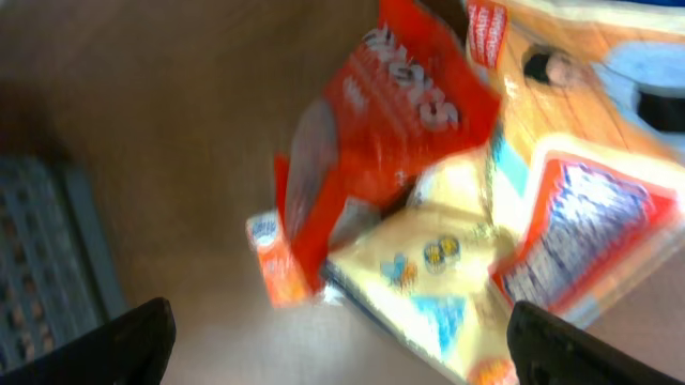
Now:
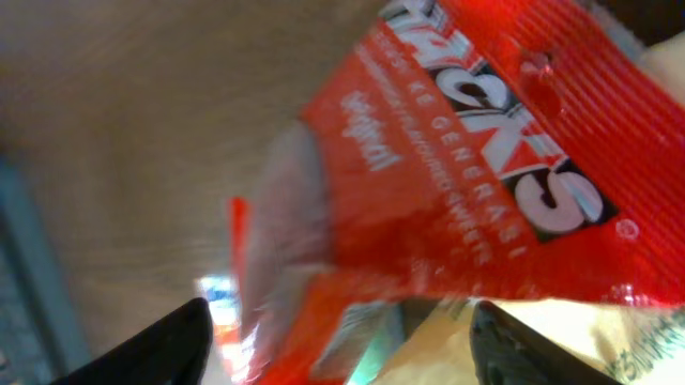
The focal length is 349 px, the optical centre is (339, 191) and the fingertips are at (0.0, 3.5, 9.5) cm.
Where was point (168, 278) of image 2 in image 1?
[216, 240]
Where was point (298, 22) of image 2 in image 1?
[303, 54]
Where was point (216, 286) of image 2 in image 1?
[258, 221]
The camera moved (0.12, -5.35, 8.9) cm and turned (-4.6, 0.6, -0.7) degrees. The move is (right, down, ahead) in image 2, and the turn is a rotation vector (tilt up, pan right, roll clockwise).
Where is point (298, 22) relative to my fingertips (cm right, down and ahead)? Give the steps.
Match in image 1: (303, 54)
Lens distortion: small
With the camera's turn undone = (303, 54) rotated by (4.6, -0.6, 0.7) degrees = (300, 20)
Shift in x = 300 - 298 = 2 px, too small to triangulate
Depth by eye ≈ 14.8 cm
Right of the camera = (x - centre x) × depth / focal length = (298 - 339) × 14.8 / 349 = -1.7 cm
Down from the camera = (y - centre y) × depth / focal length = (22 - 191) × 14.8 / 349 = -7.2 cm
Offset = (right, down, depth) - fingertips = (-1.7, -7.2, 14.8) - (0.0, 3.5, 9.5) = (-1.7, -10.7, 5.3) cm
Is that point where the fingertips would close? no
